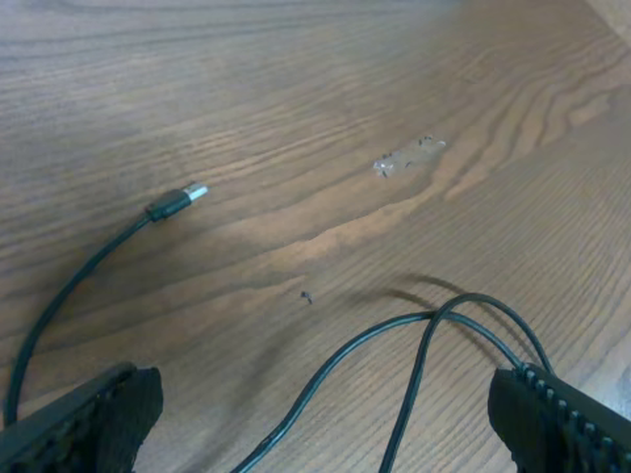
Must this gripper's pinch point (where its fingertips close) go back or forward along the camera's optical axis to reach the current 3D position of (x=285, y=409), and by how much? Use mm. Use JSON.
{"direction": "forward", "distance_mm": 125}

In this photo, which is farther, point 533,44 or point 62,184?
point 533,44

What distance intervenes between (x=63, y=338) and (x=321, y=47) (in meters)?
0.288

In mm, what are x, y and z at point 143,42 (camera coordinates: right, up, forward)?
(-119, 135, 298)

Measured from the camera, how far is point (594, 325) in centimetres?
32.3

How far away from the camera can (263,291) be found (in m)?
0.246

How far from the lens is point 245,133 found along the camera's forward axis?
0.957ft

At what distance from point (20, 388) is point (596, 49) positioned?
0.701 metres

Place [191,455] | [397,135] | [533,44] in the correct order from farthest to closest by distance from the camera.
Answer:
[533,44], [397,135], [191,455]

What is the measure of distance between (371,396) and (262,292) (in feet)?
0.278

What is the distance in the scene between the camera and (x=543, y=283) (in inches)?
12.79

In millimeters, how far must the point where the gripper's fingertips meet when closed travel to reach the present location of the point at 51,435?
52

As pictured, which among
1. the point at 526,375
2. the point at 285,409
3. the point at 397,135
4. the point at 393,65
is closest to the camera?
the point at 526,375

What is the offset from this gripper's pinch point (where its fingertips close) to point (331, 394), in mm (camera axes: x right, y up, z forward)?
(7, -52, 136)

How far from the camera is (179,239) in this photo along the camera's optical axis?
0.797ft

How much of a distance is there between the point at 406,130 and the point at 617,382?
0.816 feet

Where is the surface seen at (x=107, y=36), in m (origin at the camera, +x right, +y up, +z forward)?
(-0.140, 0.135, 0.290)

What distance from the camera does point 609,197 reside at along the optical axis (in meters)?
0.408

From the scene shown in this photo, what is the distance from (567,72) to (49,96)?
0.528 metres

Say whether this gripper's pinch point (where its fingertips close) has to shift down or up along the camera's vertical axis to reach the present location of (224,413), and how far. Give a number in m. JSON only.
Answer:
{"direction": "down", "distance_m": 0.053}

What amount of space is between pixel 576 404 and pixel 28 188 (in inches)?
10.08

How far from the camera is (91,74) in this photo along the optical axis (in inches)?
10.72

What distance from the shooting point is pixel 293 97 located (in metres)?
0.323

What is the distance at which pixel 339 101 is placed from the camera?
1.110 feet

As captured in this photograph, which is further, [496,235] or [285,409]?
[496,235]

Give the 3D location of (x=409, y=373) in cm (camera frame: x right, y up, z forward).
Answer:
(5.6, -8.2, 25.2)

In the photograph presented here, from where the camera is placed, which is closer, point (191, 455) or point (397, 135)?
point (191, 455)
